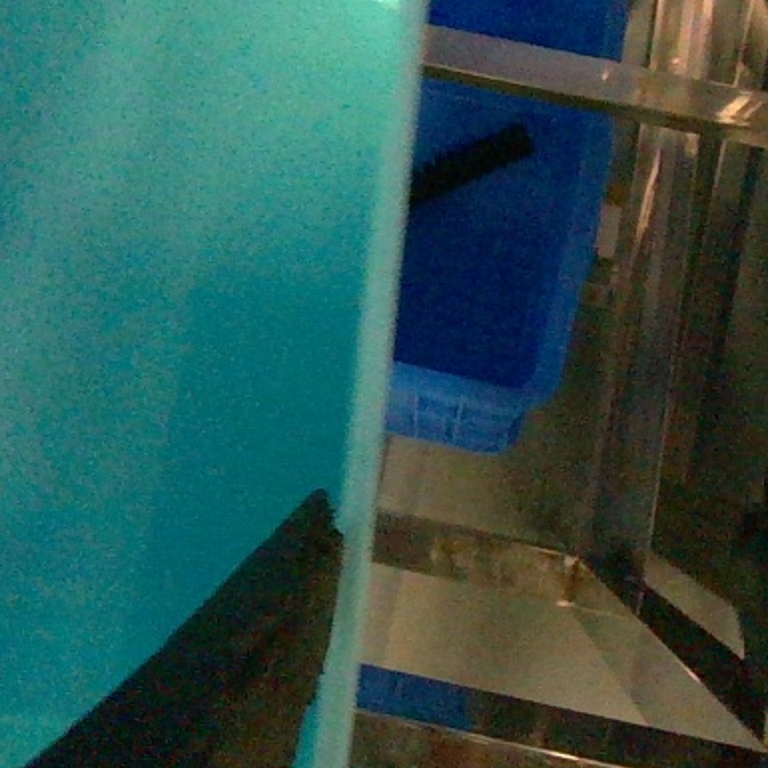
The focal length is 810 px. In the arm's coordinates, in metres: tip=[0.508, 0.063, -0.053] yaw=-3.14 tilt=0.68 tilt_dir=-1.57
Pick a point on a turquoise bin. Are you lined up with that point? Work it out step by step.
Turquoise bin: pixel (116, 70)
Where the gripper would land if lowered vertically: (511, 491)
Error right in the image: about -0.094 m
Error up in the image: about 0.095 m
Image right, in the arm's axes = (cos(yaw), sin(yaw)) = (cos(-3.14), sin(-3.14)) = (-1.000, -0.002)
Image up, in the arm's axes = (-sin(yaw), cos(yaw)) = (0.002, -1.000)
Move = error right * image right + error up * image up = -0.094 * (-1.000, -0.002) + 0.095 * (0.002, -1.000) = (0.094, -0.095) m
Target = tip + move = (0.508, 0.063) + (0.094, -0.095) = (0.602, -0.032) m
Length of the move = sqrt(0.094^2 + (-0.095)^2) = 0.134 m
Lined up (within 0.02 m)? 0.134 >= 0.02, so no
